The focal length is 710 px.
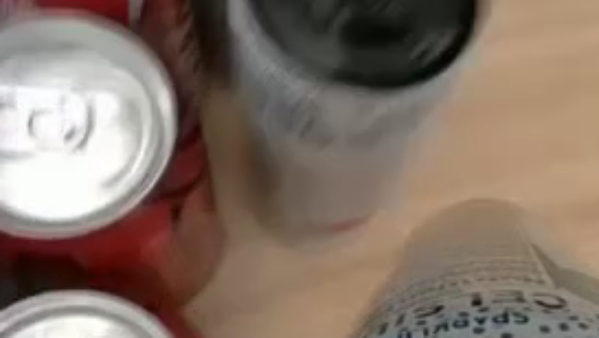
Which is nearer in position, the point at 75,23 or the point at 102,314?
the point at 102,314

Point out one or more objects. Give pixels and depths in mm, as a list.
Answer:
- black-topped can (356, 36): 155 mm

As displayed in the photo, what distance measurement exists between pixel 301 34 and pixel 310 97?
0.013 metres

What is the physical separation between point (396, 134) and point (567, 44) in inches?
7.70

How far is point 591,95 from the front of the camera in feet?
1.060

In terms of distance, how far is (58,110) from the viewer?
0.179m

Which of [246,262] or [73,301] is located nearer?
[73,301]

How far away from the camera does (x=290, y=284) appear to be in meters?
0.289

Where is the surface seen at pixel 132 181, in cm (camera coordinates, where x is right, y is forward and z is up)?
(-3.8, 17.5, -0.3)

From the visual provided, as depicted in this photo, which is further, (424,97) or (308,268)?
(308,268)

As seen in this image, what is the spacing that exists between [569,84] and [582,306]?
273 millimetres

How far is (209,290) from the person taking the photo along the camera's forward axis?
0.939 feet

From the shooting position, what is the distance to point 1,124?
0.584ft

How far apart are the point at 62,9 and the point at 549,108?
0.213 metres

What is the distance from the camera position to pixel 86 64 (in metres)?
0.183

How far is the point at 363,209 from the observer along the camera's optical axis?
23.7cm

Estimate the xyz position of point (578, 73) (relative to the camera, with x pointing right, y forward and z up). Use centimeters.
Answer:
(13.1, 32.6, 4.5)

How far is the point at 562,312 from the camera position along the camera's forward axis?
7.1cm
